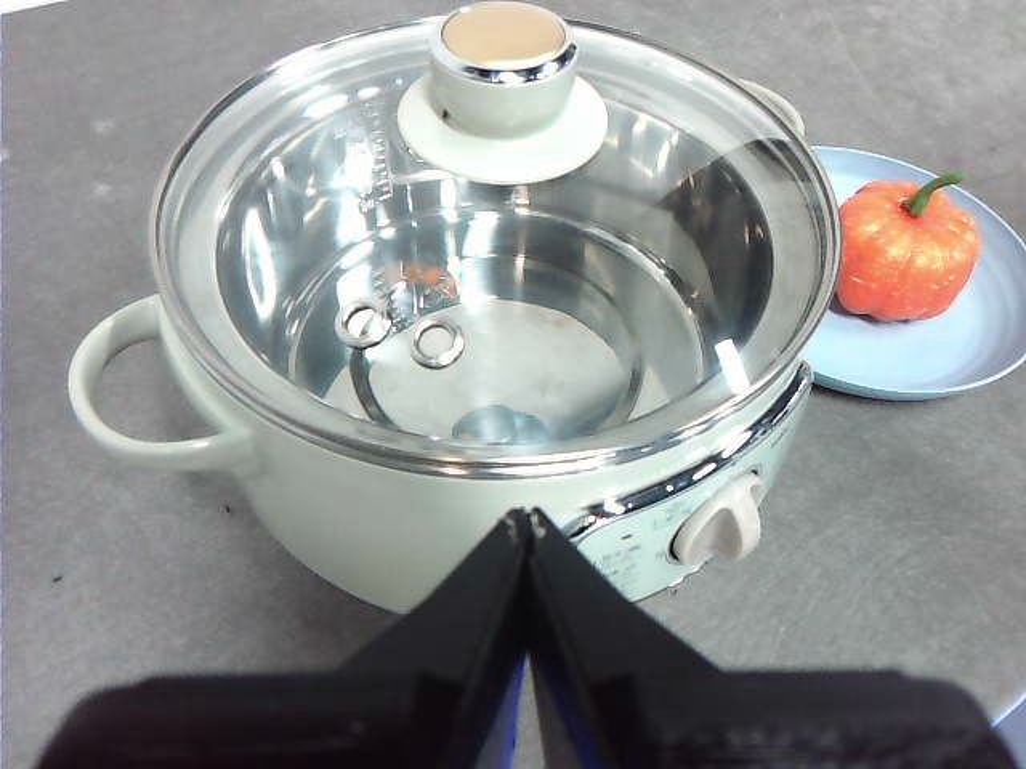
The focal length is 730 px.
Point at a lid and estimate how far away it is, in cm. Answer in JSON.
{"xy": [425, 311], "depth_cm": 33.6}
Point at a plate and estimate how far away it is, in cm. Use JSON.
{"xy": [949, 353], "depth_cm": 40.5}
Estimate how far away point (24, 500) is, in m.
0.340
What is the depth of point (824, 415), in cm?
38.2
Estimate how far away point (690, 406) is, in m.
0.210
